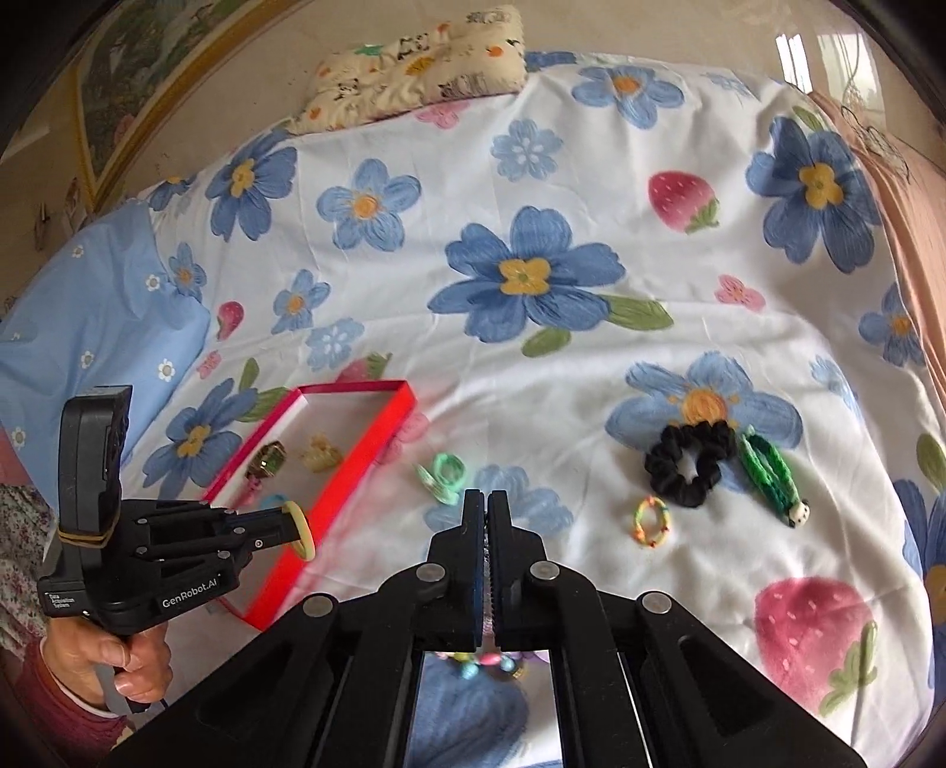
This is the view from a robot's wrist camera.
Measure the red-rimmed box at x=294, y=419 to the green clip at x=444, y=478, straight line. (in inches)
11.2 in.
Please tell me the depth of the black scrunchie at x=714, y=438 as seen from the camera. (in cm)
22.2 cm.
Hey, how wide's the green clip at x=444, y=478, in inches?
1.4 in.
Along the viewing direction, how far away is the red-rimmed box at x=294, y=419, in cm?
45.6 cm.
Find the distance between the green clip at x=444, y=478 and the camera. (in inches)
11.4 in.
